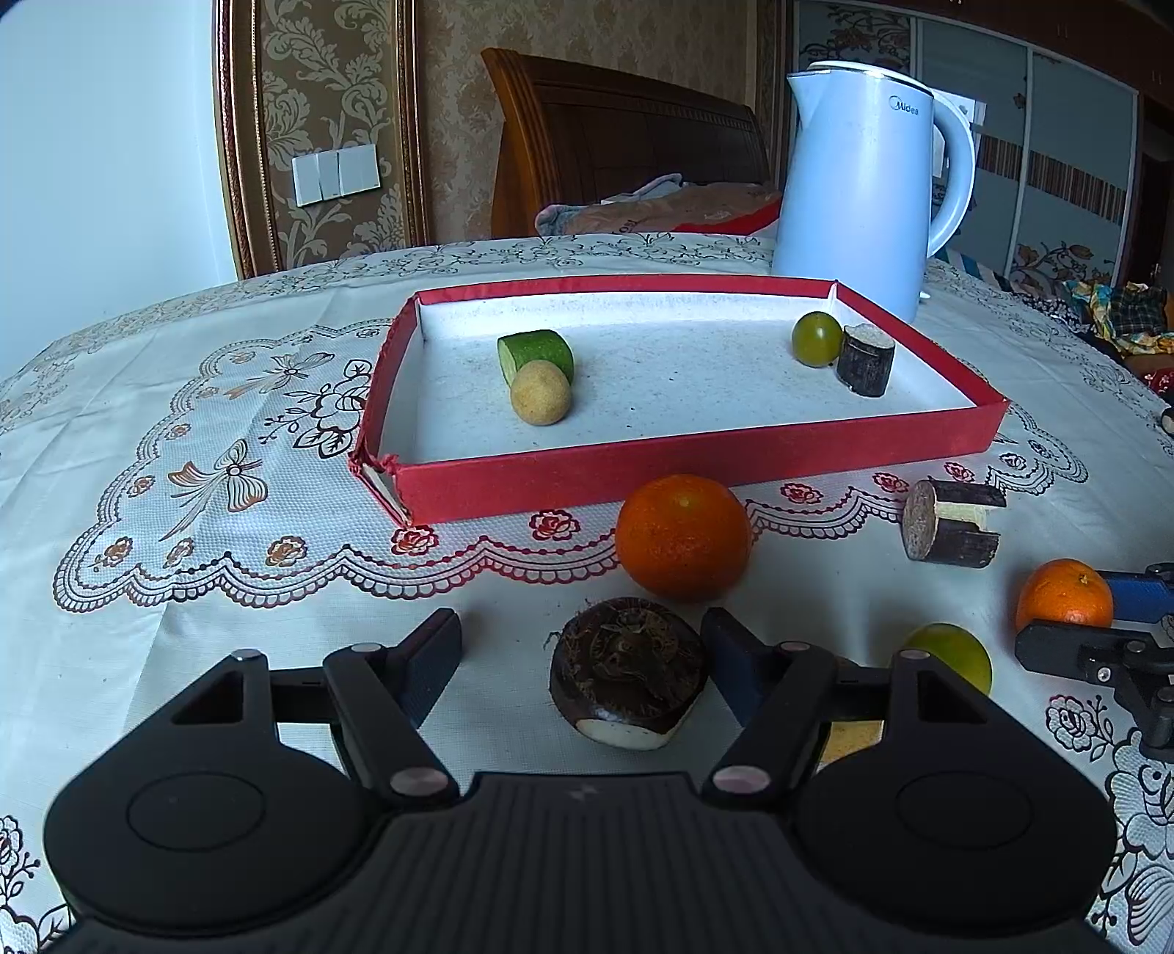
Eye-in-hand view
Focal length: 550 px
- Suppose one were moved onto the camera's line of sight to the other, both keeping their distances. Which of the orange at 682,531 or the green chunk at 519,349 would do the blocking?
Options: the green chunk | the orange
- the orange
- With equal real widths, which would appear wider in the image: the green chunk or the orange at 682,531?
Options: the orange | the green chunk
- the orange
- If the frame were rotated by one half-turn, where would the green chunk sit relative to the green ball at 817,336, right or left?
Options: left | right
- right
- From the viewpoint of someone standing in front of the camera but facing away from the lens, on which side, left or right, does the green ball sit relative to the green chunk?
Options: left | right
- right
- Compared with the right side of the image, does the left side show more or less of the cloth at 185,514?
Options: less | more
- more
